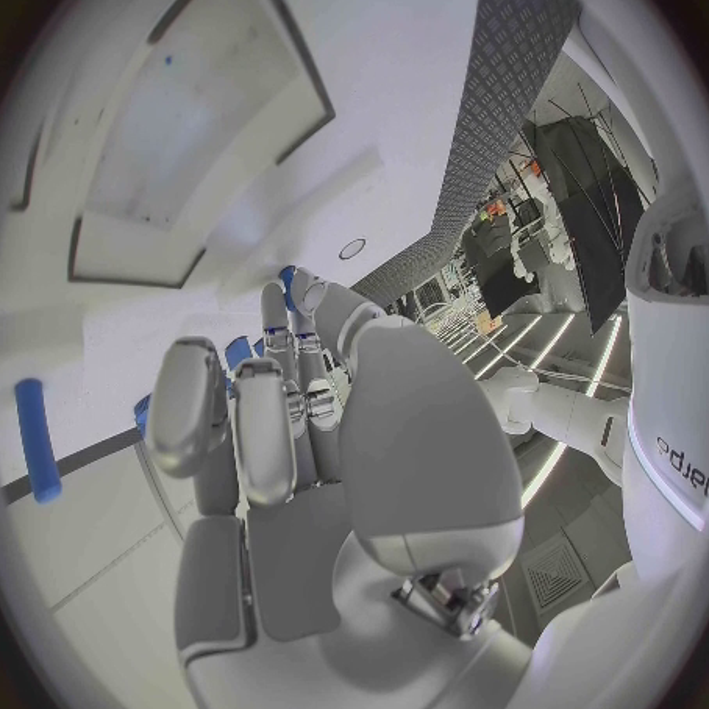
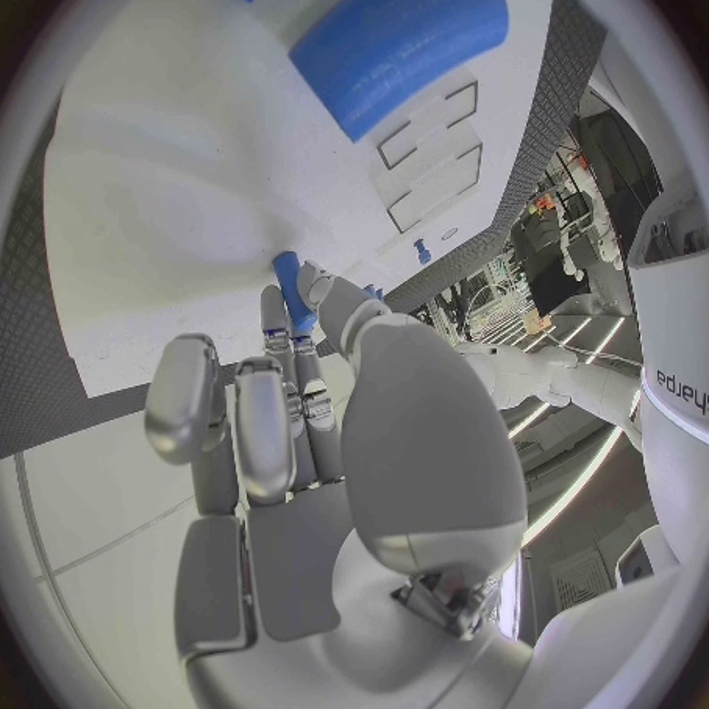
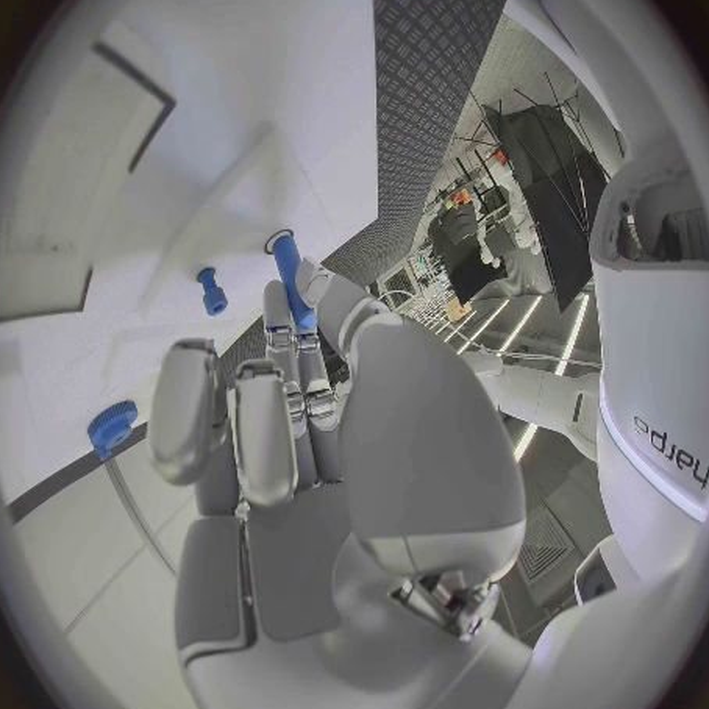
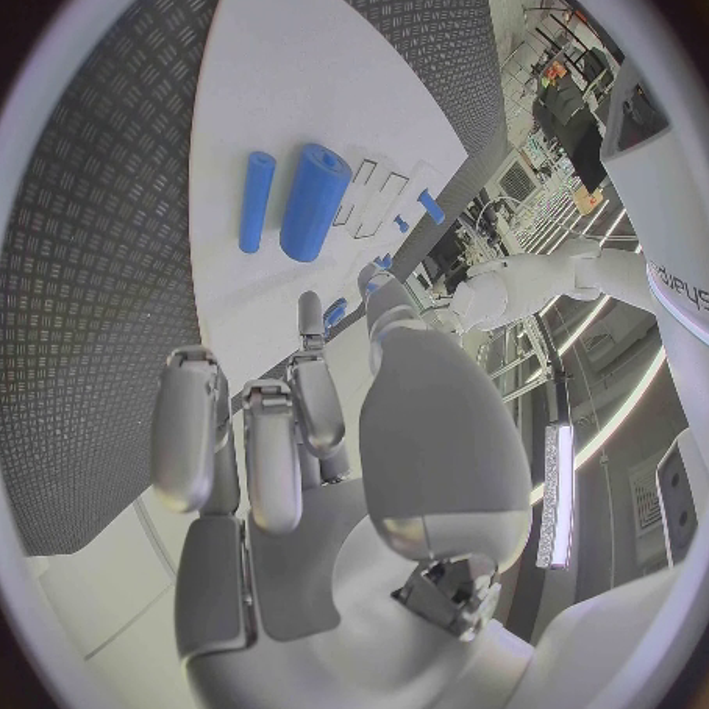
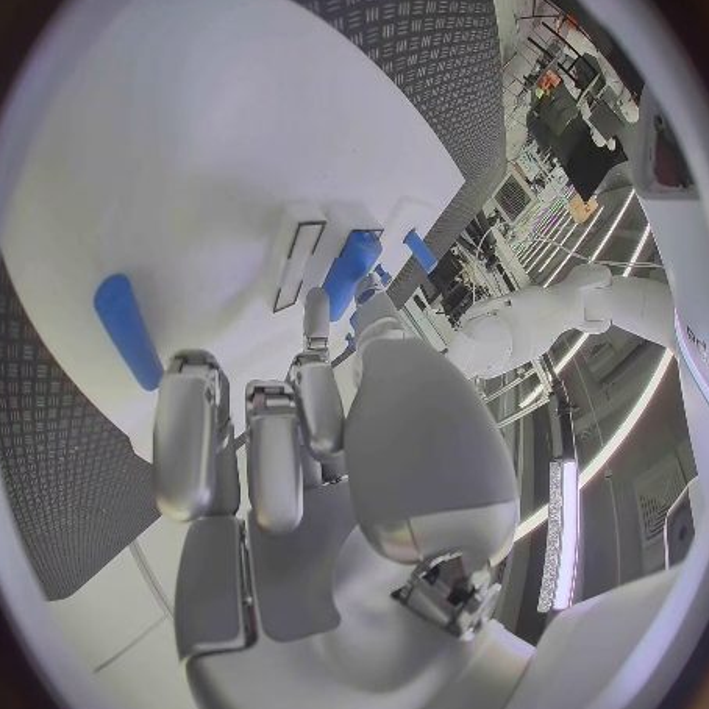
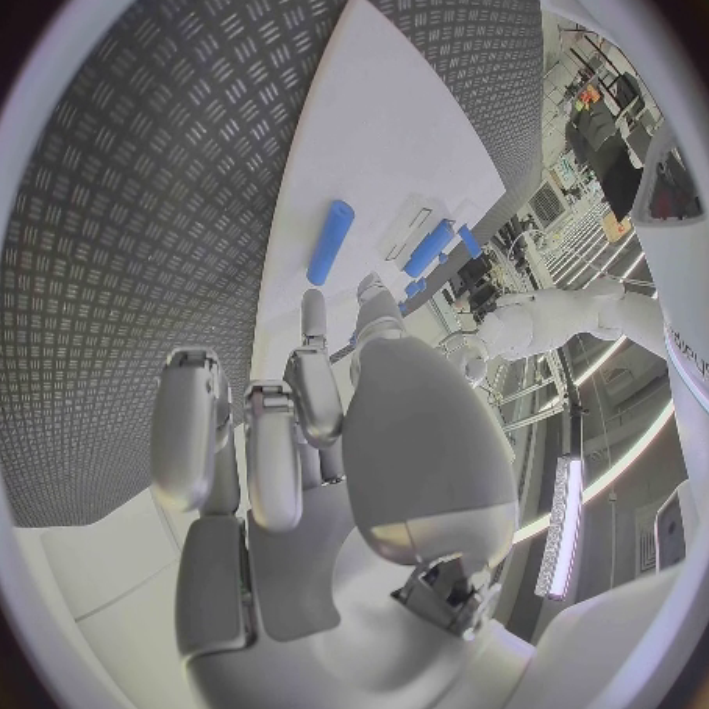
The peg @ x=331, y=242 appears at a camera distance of 4.6 inches.
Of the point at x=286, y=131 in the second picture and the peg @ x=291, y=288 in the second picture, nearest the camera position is the point at x=286, y=131 in the second picture.
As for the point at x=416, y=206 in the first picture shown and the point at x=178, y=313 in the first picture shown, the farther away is the point at x=416, y=206 in the first picture shown.
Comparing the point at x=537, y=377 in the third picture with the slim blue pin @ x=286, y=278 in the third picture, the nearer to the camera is the slim blue pin @ x=286, y=278 in the third picture.
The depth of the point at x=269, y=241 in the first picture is 3.7 inches.
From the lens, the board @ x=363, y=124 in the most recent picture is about 3.0 inches away.
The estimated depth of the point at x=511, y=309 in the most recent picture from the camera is 14.0 inches.
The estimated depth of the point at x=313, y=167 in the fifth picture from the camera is 3.3 inches.
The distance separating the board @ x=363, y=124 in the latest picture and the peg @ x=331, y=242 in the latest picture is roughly 2.2 inches.
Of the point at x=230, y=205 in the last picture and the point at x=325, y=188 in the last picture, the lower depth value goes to the point at x=230, y=205 in the last picture.
